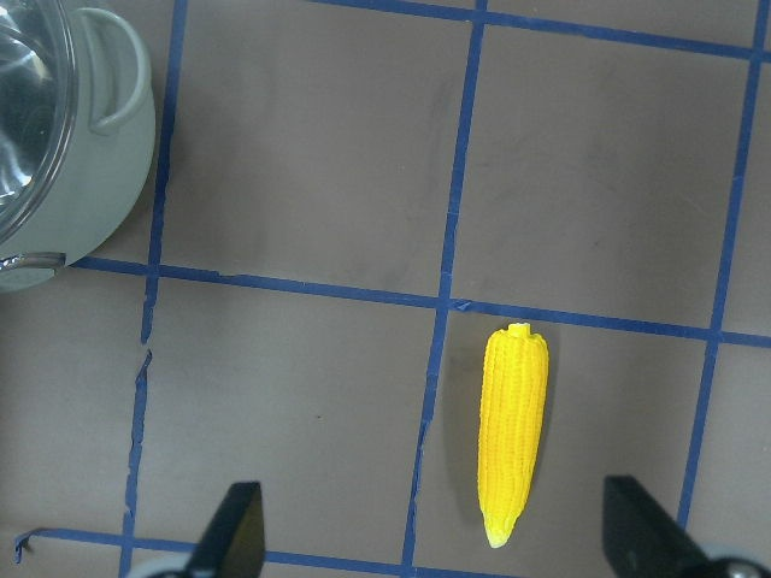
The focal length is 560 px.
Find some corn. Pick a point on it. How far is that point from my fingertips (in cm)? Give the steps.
Where the fingertips would meet: at (429, 492), depth ≈ 16.0 cm
Corn: at (515, 435), depth ≈ 43.7 cm
Forward = object depth - fingertip depth = 43.7 - 16.0 = 27.7 cm
Right of the fingertips ≈ 8.8 cm
Down from the fingertips ≈ 5.5 cm
Total distance = √(forward² + right² + down²) = √(27.7² + 8.8² + 5.5²) = 29.6 cm
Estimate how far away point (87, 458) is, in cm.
47.4
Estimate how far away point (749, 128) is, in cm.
46.4
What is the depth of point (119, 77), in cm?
35.8
